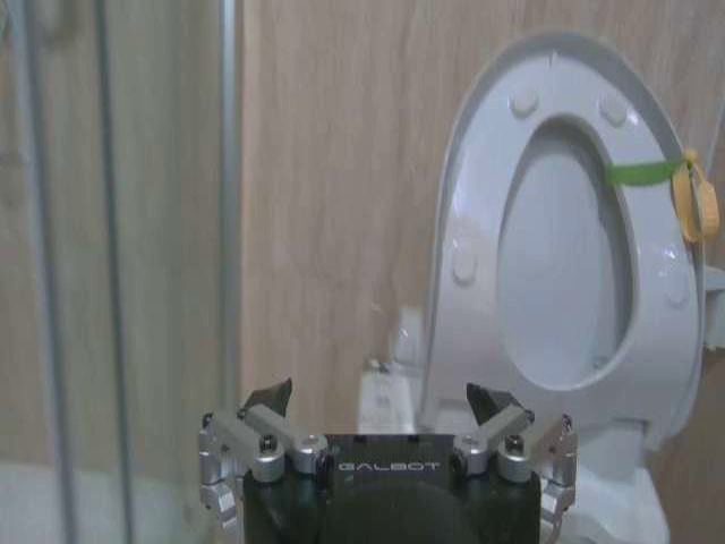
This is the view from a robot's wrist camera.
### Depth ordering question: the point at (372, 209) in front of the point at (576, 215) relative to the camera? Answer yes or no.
No.

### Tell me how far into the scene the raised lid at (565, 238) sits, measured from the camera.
~584 mm.

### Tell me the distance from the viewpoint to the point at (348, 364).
~864 mm.

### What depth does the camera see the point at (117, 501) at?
~568 mm.

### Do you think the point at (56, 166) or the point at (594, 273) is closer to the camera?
The point at (56, 166).

